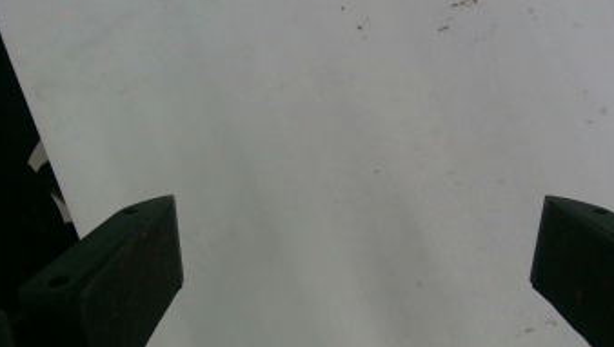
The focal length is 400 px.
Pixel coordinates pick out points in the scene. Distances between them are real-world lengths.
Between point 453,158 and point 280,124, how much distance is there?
0.089 metres

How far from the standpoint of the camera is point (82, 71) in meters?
0.226

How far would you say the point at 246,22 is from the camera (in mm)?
212

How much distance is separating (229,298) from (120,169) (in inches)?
3.67

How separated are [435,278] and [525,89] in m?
0.103

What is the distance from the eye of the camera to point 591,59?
0.609ft

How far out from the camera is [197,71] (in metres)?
0.215

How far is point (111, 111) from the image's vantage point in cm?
22.2

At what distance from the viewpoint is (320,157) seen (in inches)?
8.04

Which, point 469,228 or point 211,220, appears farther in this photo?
point 211,220

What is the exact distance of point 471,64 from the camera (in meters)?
0.194

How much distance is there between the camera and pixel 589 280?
78mm

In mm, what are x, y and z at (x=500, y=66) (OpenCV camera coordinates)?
(95, -52, 192)

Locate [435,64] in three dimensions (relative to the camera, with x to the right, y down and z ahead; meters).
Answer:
(0.064, -0.054, 0.197)

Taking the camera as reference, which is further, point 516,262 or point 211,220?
point 211,220

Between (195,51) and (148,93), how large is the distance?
35 mm

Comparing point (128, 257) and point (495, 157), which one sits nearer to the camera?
point (128, 257)

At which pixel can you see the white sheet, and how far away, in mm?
[344, 108], 203 mm
